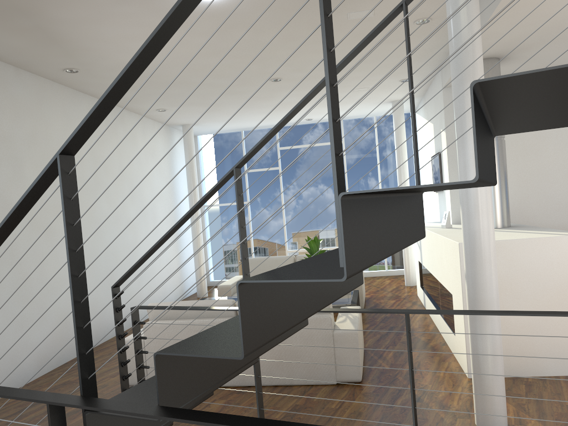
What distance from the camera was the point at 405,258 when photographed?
640cm

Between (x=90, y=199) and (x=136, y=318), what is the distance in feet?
8.42

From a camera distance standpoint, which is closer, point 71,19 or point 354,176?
point 71,19

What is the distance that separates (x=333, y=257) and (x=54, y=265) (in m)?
3.41

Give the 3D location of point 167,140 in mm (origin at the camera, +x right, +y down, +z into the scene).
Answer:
(-1585, -1163, 6706)

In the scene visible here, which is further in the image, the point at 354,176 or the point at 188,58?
the point at 354,176

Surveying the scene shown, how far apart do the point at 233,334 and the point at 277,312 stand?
143mm

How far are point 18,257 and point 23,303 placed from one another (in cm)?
35

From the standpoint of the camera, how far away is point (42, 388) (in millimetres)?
3534

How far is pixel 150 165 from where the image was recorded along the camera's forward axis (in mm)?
6085

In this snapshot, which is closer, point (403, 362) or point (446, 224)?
point (403, 362)

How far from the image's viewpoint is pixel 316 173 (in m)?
7.57

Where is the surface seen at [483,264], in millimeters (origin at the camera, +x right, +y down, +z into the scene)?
(945, 182, 2323)

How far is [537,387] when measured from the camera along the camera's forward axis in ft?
9.26

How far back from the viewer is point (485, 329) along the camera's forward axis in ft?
7.67

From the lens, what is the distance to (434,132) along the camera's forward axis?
5568 millimetres

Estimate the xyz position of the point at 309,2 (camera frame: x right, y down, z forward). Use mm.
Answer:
(160, -1387, 3053)

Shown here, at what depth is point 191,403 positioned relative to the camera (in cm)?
167

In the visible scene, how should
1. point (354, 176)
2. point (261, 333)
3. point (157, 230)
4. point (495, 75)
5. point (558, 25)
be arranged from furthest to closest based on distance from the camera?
1. point (354, 176)
2. point (157, 230)
3. point (495, 75)
4. point (558, 25)
5. point (261, 333)

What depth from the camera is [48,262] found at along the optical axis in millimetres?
4015

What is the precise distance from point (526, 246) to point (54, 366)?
143 inches

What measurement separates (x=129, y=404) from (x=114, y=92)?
75 centimetres

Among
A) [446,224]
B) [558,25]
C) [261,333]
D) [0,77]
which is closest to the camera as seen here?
[261,333]
